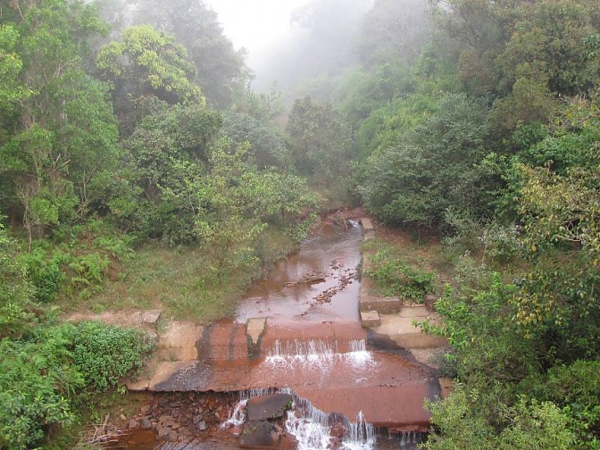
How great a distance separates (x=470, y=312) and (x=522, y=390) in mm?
1683

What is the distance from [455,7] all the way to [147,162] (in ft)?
53.0

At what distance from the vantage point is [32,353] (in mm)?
9336

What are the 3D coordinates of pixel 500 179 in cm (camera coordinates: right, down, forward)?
(703, -161, 1534)

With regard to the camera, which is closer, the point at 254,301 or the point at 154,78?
the point at 254,301

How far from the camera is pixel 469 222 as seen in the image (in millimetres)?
14452

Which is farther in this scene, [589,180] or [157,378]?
[157,378]

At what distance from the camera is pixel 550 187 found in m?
7.03

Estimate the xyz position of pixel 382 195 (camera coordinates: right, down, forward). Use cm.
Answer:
(342, -120, 1824)

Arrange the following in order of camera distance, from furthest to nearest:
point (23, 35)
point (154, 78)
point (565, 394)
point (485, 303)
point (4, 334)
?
point (154, 78) → point (23, 35) → point (4, 334) → point (485, 303) → point (565, 394)

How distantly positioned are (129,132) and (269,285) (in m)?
11.5

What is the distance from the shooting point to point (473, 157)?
15856 mm

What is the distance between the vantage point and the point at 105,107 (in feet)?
53.1

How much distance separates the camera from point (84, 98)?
14143mm

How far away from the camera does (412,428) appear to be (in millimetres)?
9214

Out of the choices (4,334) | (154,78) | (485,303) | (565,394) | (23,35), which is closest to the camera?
(565,394)

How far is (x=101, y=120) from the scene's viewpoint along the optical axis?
15451 millimetres

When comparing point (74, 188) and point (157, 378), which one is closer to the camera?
point (157, 378)

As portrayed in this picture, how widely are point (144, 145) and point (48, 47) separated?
203 inches

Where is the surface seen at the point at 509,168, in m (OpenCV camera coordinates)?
(6.88, -1.86, 14.36)

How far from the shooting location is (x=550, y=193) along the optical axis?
6.85 metres

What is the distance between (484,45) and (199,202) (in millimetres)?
14081

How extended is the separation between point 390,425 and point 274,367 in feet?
10.4
